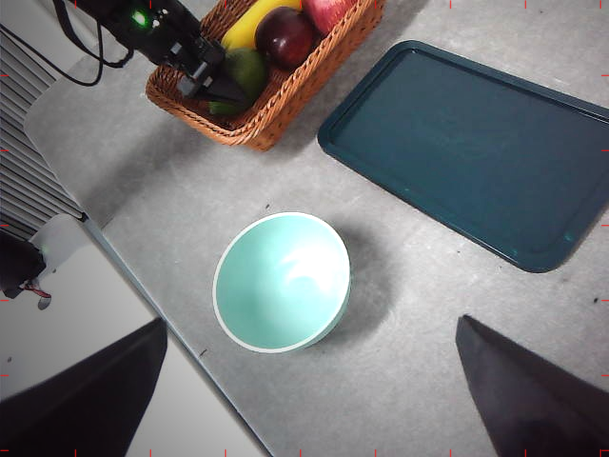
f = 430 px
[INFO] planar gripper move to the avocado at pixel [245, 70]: Left 7 centimetres, then up 6 centimetres.
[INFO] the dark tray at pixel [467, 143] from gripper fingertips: 33 centimetres.
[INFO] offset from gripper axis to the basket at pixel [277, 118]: Left 4 centimetres, then up 2 centimetres.
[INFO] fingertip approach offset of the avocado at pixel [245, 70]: 39 centimetres.
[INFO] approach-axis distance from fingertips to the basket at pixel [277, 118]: 36 centimetres.
